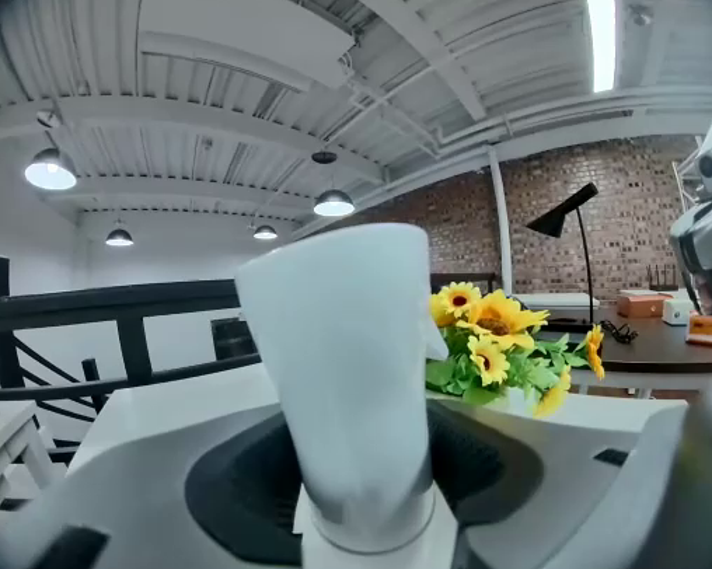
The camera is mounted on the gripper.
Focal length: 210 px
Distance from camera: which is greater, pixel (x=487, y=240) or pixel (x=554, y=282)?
Pixel (x=487, y=240)

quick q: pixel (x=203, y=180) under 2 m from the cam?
No

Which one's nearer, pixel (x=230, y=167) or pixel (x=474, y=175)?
Pixel (x=474, y=175)

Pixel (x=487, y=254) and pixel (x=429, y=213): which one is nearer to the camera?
Pixel (x=487, y=254)

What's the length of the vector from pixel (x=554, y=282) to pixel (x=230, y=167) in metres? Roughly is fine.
4.4 m

